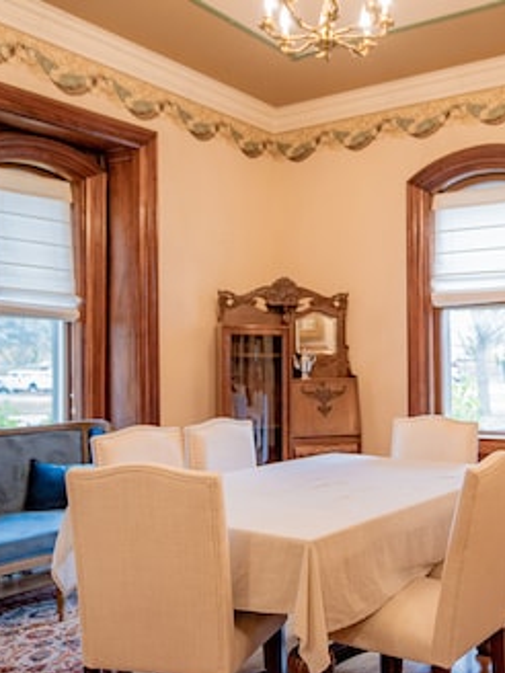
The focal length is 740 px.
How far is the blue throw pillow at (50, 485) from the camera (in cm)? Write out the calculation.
Edge pixels: (51, 462), (44, 511)
Physical size ≈ 26.8 cm
Size in pixels = sqrt((51 - 44)^2 + (511 - 462)^2) = 49 px
Distance from the camera = focal length * physical size / size in pixels = 740 * 26.8 / 49 = 404.7 cm
